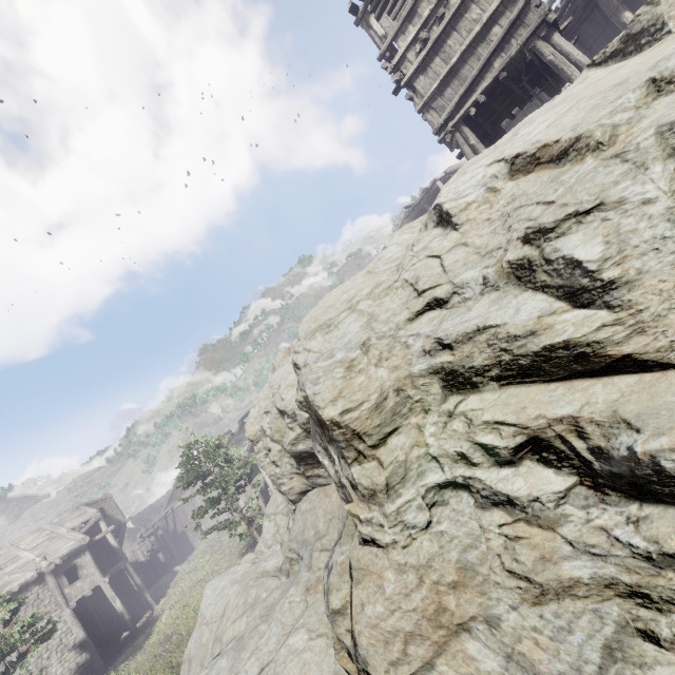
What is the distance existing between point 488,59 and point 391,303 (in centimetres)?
961

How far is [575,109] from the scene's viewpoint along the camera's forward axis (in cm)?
387

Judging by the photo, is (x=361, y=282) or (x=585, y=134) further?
(x=361, y=282)

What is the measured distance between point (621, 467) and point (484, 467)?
1194mm

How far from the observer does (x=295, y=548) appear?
890cm

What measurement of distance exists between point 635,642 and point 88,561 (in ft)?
103

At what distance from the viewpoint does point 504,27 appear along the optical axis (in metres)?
9.30

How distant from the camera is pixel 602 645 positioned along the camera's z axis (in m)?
2.70

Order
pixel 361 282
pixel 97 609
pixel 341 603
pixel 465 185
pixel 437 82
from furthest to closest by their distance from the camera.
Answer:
pixel 97 609, pixel 437 82, pixel 361 282, pixel 465 185, pixel 341 603

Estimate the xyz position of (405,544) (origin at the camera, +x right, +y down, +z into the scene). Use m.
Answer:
(0.76, 2.33, 3.79)

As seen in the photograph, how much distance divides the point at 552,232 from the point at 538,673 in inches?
151

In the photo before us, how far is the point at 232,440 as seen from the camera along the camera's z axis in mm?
39531

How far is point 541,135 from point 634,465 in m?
3.66

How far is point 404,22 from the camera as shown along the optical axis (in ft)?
36.0

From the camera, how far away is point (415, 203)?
32.2 metres

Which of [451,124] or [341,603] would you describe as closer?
[341,603]

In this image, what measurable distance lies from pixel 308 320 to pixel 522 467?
3.88 m

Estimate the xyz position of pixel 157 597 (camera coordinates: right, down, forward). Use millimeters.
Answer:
(-15410, 22279, 28922)

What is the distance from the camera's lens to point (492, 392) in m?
3.68

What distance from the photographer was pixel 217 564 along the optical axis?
25016mm

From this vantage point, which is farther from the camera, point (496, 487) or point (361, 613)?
point (361, 613)

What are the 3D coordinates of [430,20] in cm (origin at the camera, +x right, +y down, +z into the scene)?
(291, -989, 1053)

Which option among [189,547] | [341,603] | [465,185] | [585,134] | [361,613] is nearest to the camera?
[585,134]
